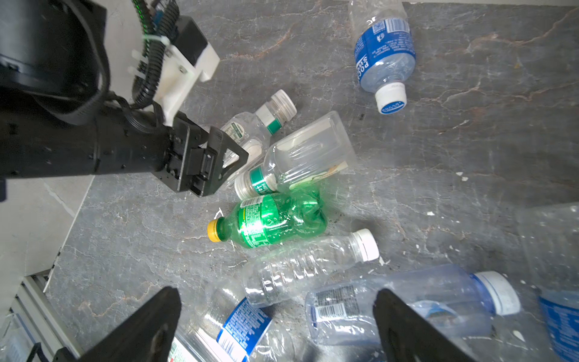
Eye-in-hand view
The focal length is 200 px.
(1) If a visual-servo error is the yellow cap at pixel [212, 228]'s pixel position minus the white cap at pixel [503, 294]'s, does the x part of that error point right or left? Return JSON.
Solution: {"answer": "left"}
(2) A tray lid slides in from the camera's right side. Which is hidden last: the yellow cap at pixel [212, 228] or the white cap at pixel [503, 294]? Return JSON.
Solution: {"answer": "the yellow cap"}
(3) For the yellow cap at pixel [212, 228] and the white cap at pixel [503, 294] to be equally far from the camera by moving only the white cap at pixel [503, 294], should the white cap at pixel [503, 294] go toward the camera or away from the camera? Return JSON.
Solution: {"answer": "away from the camera"}
